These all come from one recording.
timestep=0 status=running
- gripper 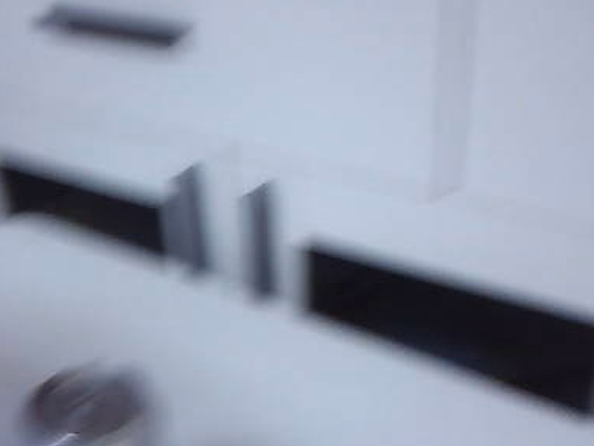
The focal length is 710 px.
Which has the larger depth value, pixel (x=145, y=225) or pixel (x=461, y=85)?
It's pixel (x=145, y=225).
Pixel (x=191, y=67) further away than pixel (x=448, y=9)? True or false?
True.
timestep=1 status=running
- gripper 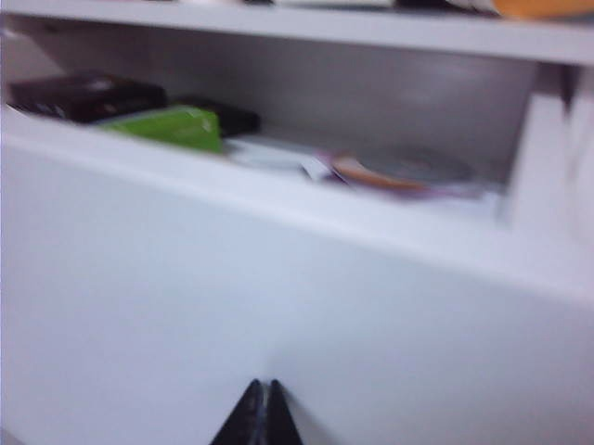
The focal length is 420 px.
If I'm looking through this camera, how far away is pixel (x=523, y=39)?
About 24.9 cm from the camera.
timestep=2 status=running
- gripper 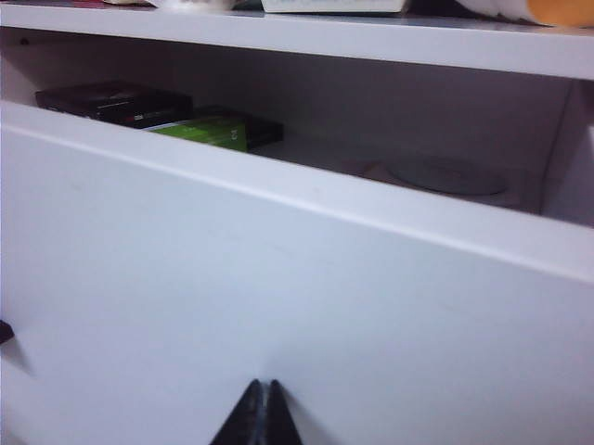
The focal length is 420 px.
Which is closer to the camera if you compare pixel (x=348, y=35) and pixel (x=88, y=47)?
Pixel (x=348, y=35) is nearer the lens.
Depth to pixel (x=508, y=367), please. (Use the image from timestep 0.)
Pixel (x=508, y=367) sits about 56.2 cm away.
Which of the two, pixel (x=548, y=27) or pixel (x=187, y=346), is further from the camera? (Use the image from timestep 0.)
Probably pixel (x=187, y=346).
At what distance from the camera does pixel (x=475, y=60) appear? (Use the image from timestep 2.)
Around 20.8 cm.
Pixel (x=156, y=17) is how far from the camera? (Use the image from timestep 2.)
Its depth is about 28.5 cm.
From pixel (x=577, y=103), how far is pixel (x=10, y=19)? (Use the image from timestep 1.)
Best guess: 55.8 cm.
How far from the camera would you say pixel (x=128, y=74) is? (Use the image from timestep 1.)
Looks like 60.3 cm.
